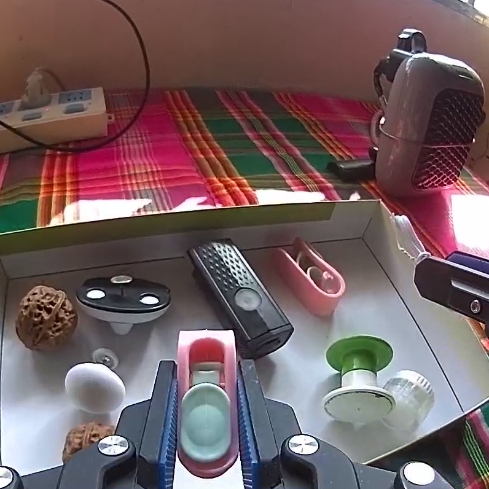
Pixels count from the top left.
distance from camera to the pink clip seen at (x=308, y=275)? That's 8.2 in.
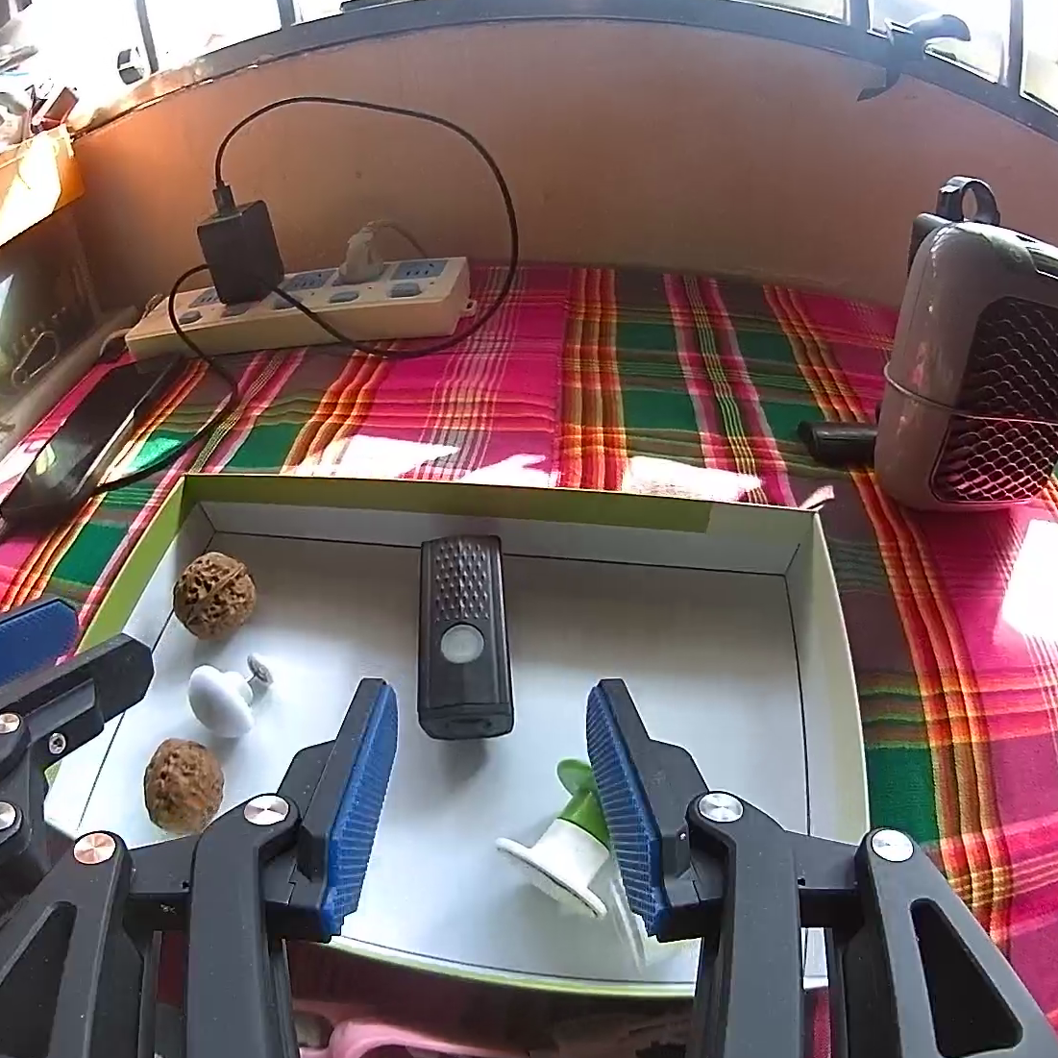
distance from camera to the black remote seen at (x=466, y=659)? That's 6.6 in.
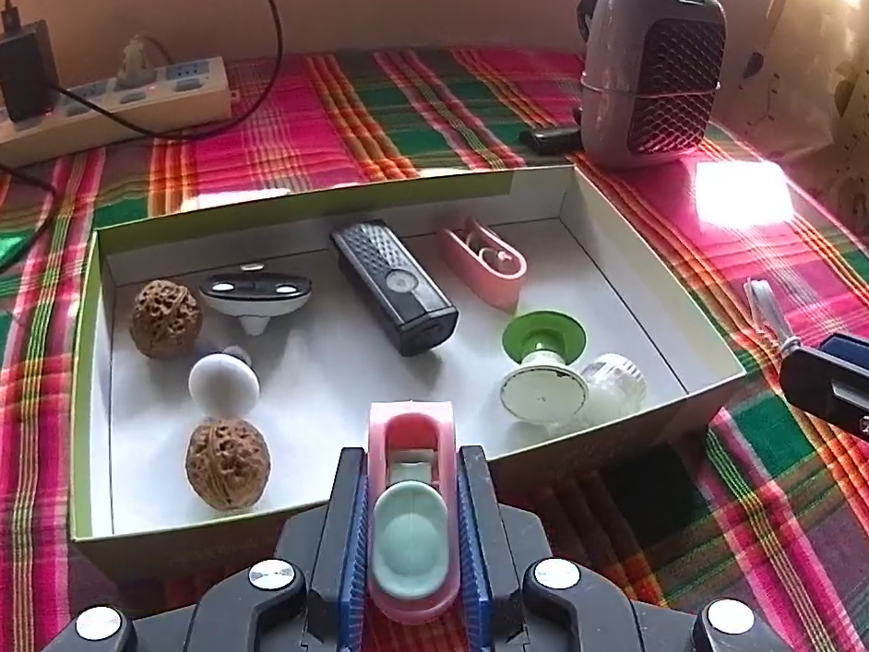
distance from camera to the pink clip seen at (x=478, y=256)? That's 10.2 in.
